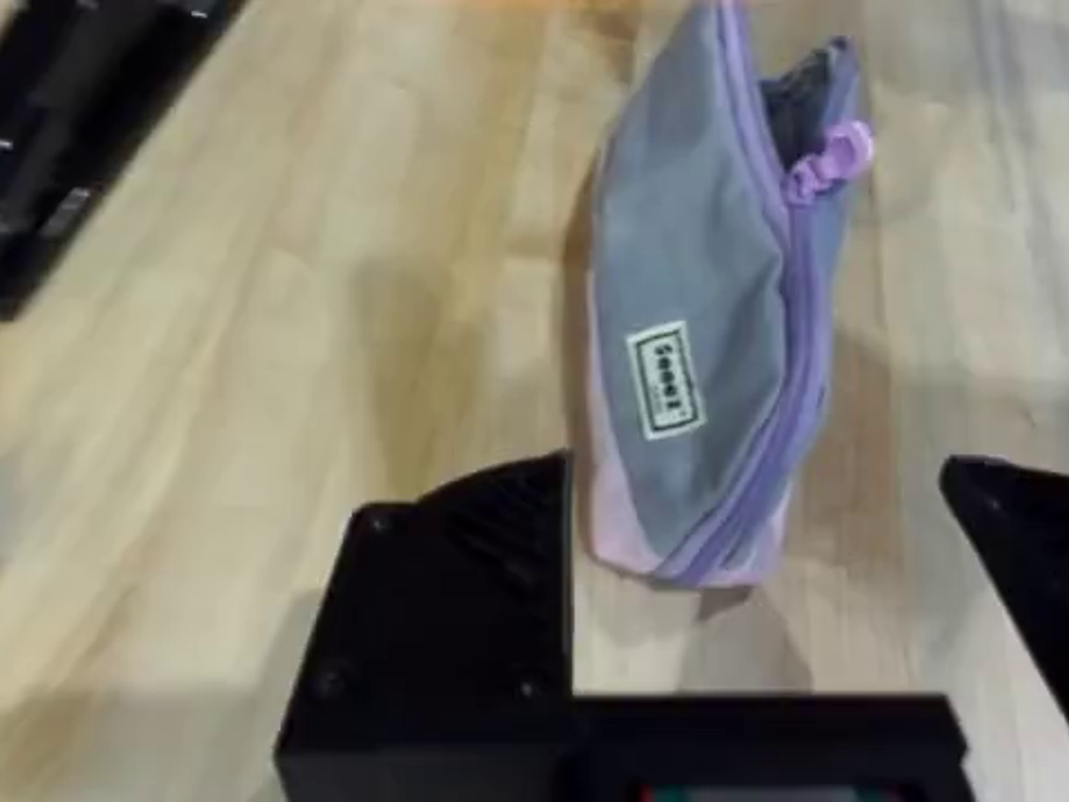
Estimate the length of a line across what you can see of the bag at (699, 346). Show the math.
Actual size: about 17.4 cm
Endpoints: (657, 577), (752, 64)
Size in pixels = sqrt((752 - 657)^2 + (577 - 64)^2) = 522 px
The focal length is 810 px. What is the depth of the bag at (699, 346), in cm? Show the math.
Distance = focal length * actual size / size in pixels = 810 * 17.4 / 522 = 27.0 cm
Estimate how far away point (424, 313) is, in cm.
31.3
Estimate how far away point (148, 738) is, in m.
0.23
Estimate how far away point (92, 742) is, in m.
0.23
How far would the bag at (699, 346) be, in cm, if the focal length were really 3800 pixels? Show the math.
Distance = focal length * actual size / size in pixels = 3800 * 17.4 / 522 = 126.7 cm
